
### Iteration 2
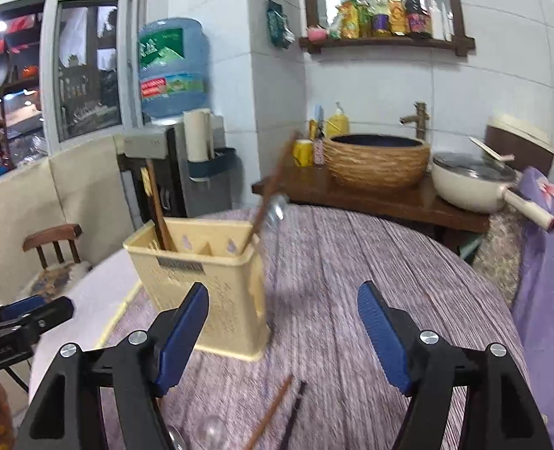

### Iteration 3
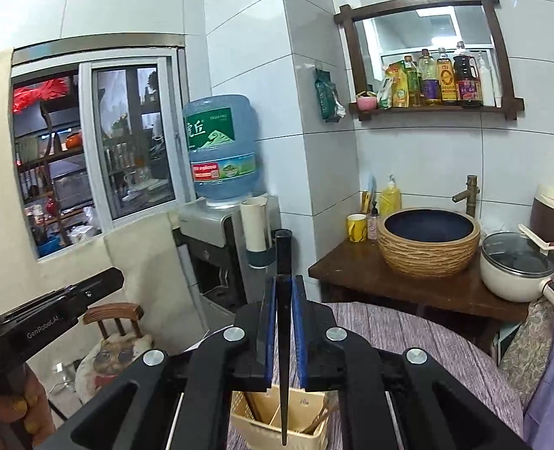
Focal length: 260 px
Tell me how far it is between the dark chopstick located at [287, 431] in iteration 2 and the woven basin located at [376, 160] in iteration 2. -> 26.8 inches
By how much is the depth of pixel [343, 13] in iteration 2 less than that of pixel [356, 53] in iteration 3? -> 5.8 inches
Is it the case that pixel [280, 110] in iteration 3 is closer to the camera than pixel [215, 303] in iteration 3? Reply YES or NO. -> YES
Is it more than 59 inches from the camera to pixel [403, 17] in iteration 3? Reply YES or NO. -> NO
